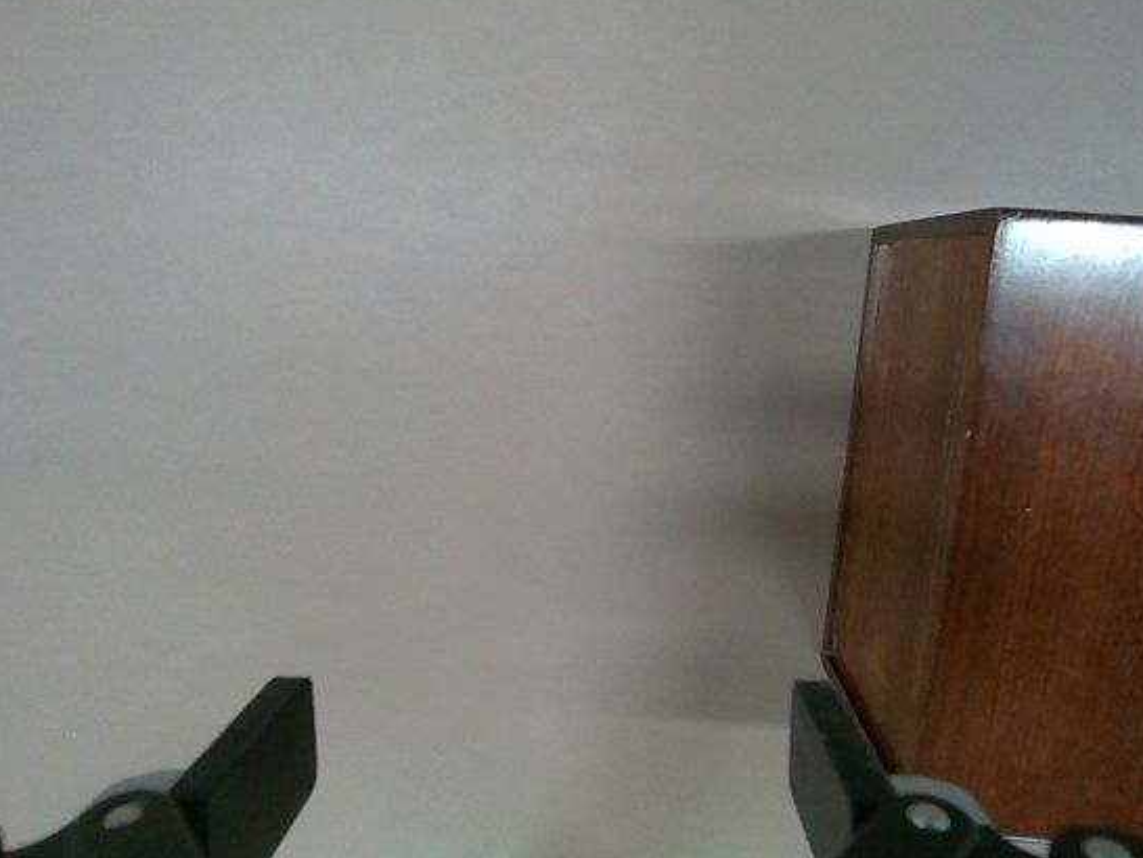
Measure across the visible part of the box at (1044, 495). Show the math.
True size ≈ 33.7 cm
Endpoints: (1044, 214), (1044, 833)
Apparent size = 833 - 214 = 619 px
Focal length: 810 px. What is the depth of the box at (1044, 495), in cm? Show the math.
Depth = focal length × true size / apparent size = 810 × 33.7 / 619 = 44.1 cm
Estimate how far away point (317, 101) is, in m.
0.598
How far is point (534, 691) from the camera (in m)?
0.675
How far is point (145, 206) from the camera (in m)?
0.614
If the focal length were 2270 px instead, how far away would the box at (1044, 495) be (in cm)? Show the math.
Depth = focal length × true size / apparent size = 2270 × 33.7 / 619 = 123.6 cm
